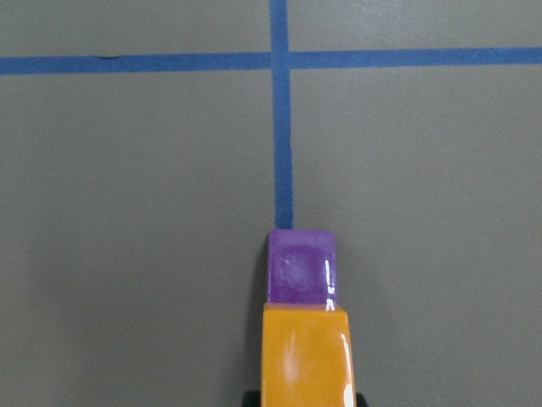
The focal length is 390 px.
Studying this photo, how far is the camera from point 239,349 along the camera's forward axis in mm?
202

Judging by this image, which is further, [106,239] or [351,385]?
[106,239]

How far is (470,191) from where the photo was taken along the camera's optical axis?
21.3 cm

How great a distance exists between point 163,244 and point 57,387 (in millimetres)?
89

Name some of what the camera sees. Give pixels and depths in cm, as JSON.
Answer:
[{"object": "orange trapezoid", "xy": [305, 355], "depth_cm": 14.5}, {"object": "purple brick", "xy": [301, 267], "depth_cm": 17.9}]

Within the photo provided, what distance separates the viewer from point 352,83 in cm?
21.8

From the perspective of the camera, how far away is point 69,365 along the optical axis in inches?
7.87

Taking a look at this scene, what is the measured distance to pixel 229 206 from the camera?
0.210 m

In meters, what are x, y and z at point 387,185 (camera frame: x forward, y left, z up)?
(0.213, -0.063, 0.009)

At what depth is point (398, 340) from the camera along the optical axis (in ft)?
0.669

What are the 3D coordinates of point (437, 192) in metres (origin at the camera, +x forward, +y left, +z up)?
(0.213, -0.090, 0.005)

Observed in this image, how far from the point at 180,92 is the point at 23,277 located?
0.421ft

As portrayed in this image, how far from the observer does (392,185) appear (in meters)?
0.213

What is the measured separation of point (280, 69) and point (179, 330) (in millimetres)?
151

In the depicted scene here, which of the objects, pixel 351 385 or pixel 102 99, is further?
pixel 102 99

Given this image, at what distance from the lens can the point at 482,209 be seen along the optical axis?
212mm

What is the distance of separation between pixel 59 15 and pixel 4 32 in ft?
0.105

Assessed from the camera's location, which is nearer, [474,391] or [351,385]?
[351,385]
